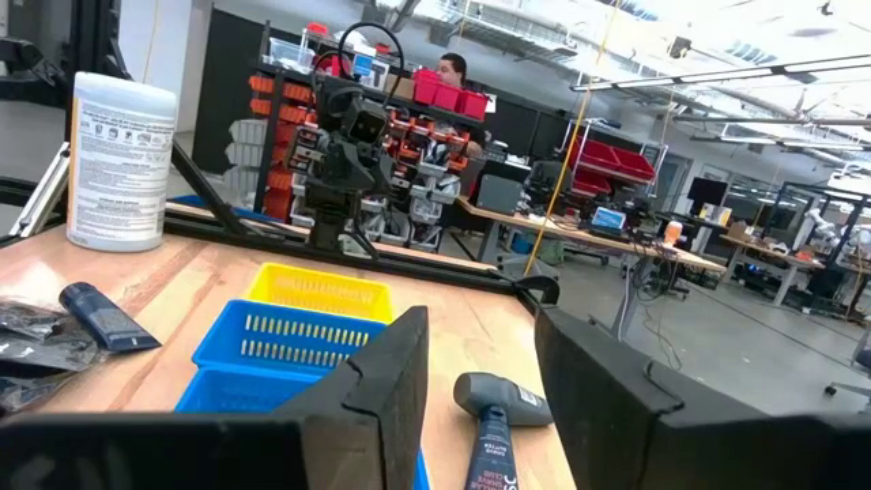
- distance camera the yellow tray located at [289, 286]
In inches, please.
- 20.8 inches.
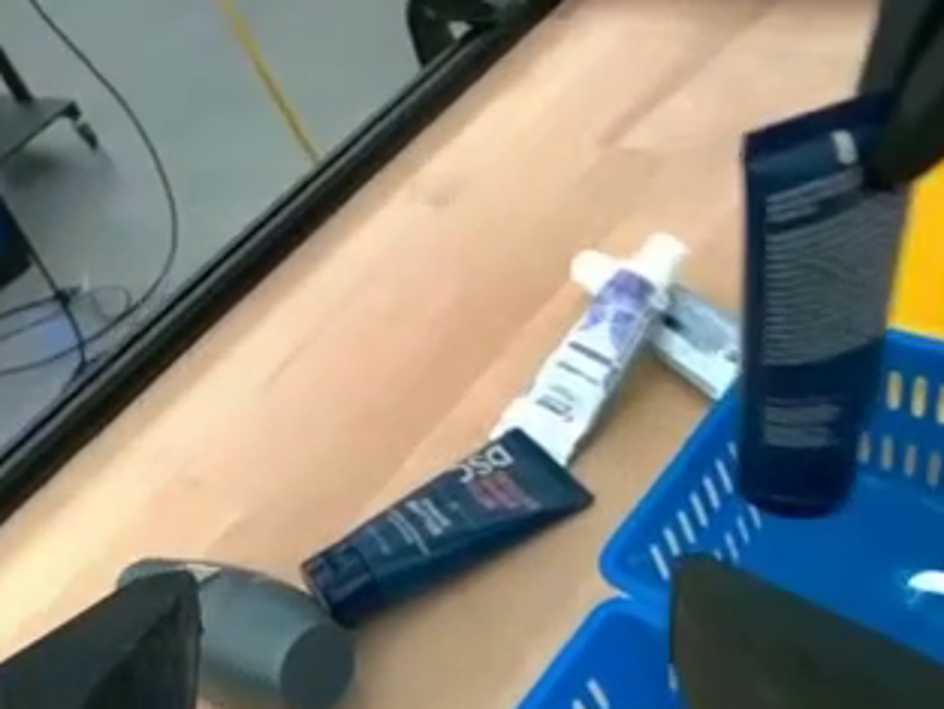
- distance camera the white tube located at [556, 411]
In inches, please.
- 14.6 inches.
